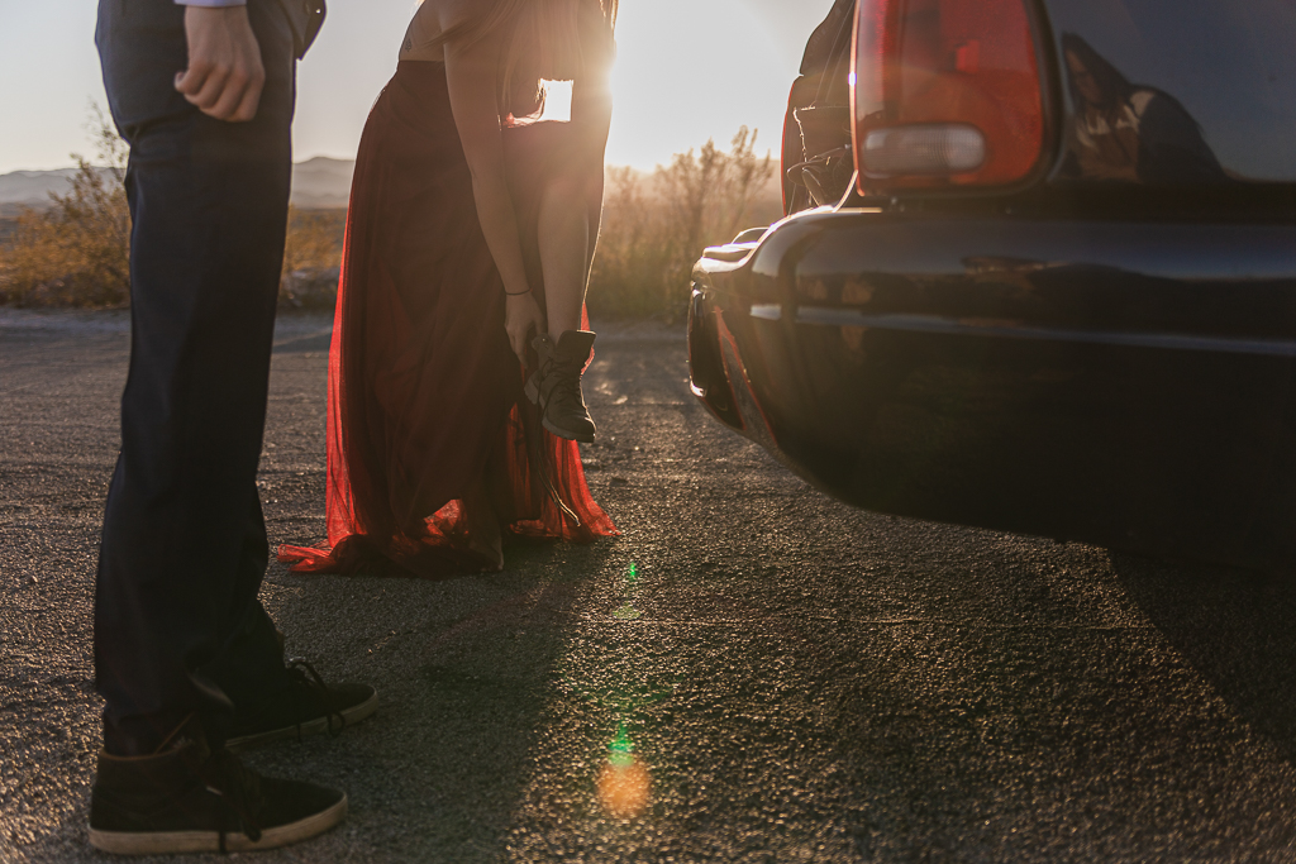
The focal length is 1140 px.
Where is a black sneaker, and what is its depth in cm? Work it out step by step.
Position in the image: (201, 803)
Edge pixels: (93, 798), (343, 808)
Size in pixels = sqrt((343 - 93)^2 + (808 - 798)^2) = 250 px
Real size ≈ 28.8 cm
Distance = focal length * real size / size in pixels = 1140 * 28.8 / 250 = 131.3 cm
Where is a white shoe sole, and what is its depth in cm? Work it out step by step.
Position in the image: (214, 839)
Edge pixels: (90, 844), (343, 817)
Size in pixels = sqrt((343 - 90)^2 + (844 - 817)^2) = 254 px
Real size ≈ 29.2 cm
Distance = focal length * real size / size in pixels = 1140 * 29.2 / 254 = 131.1 cm
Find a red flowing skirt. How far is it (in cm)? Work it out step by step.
Position in the image: (438, 357)
Edge pixels: (434, 65), (438, 574)
Size in pixels = sqrt((438 - 434)^2 + (574 - 65)^2) = 509 px
Real size ≈ 91.5 cm
Distance = focal length * real size / size in pixels = 1140 * 91.5 / 509 = 204.9 cm
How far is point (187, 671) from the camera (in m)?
1.29
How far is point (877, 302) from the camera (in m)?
1.32
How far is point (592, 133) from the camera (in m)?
2.02
